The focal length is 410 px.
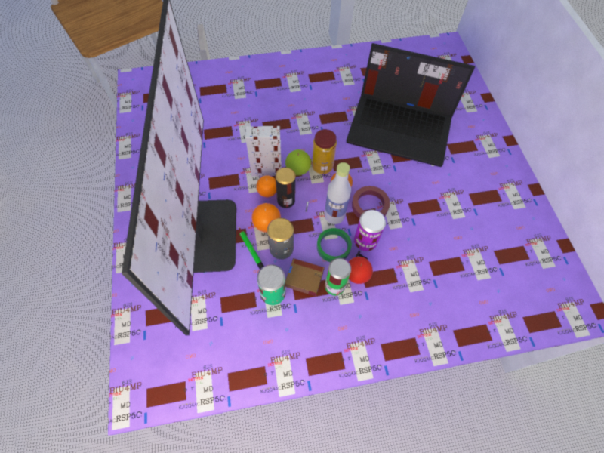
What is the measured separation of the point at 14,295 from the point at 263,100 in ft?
4.34

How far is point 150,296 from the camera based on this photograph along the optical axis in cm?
64.7

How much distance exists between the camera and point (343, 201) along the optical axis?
3.479ft

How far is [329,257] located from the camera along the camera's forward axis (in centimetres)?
109.0

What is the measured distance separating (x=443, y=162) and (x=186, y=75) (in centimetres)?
78.0

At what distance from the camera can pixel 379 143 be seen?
1.28m

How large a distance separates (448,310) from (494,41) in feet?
3.00

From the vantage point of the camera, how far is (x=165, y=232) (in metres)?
0.74

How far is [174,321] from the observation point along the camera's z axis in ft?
2.56

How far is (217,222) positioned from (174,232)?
0.35 m

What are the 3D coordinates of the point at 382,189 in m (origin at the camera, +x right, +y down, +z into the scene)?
(0.234, -0.107, 1.192)

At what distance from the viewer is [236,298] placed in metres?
1.06

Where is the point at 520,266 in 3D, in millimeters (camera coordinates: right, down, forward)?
(595, 110, 1114)

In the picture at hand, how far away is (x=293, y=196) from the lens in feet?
3.75

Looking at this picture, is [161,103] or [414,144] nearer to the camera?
[161,103]

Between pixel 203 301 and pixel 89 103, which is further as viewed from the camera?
pixel 89 103

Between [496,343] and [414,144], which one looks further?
[414,144]

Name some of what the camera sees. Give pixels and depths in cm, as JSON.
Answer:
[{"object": "can", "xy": [272, 284], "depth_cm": 95.0}, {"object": "monitor", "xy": [174, 191], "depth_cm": 81.8}, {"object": "laptop", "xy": [408, 103], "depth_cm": 134.9}]
